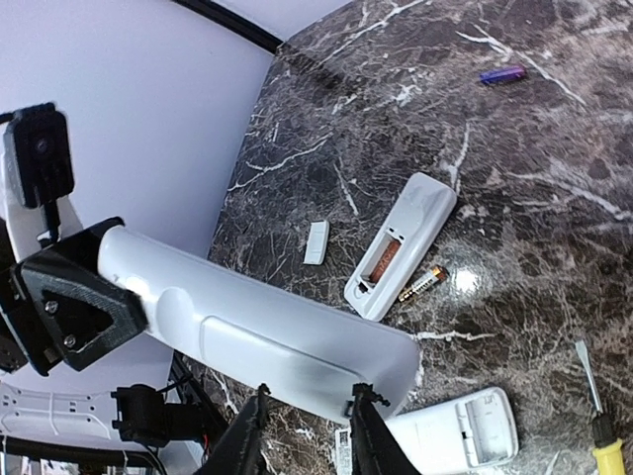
Q1. Tell me the distance from the camera to the spot at pixel (163, 53).
[1] 1.236 m
[2] 0.577 m
[3] 5.667 m
[4] 2.646 m
A1. 2

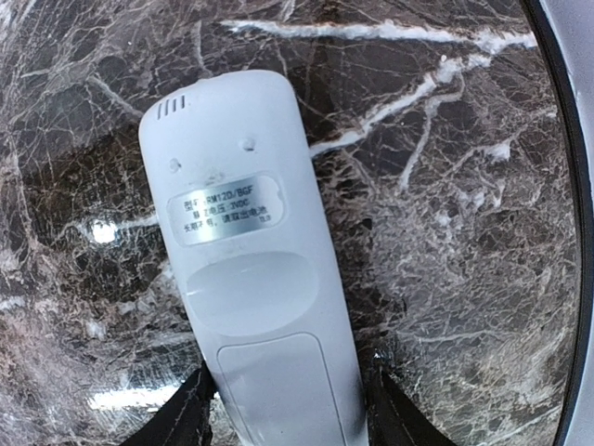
Q2. Tell me the distance from the camera to the spot at pixel (543, 296).
[1] 0.021 m
[2] 0.045 m
[3] 0.096 m
A2. 3

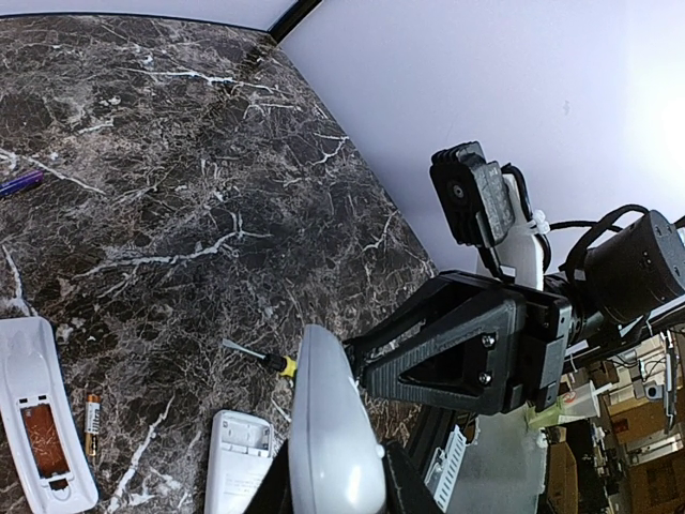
Q3. Tell me the distance from the camera to the spot at pixel (588, 324).
[1] 0.132 m
[2] 0.510 m
[3] 0.325 m
[4] 0.207 m
A3. 4

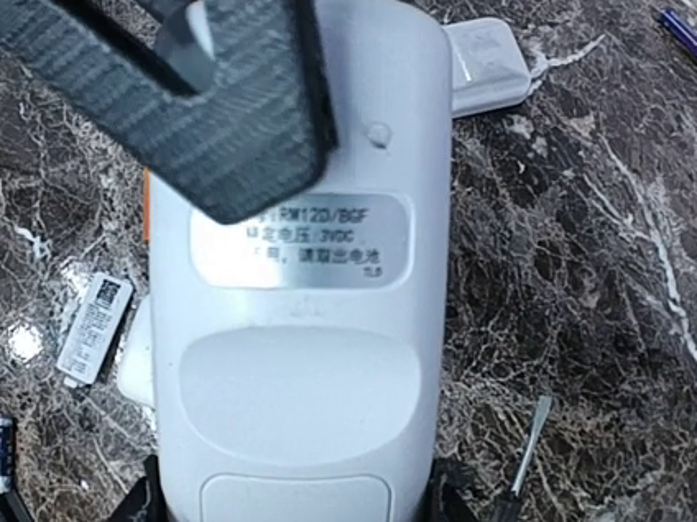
Q4. Tell me the distance from the camera to the spot at pixel (286, 286).
[1] 0.042 m
[2] 0.070 m
[3] 0.015 m
[4] 0.025 m
A4. 2

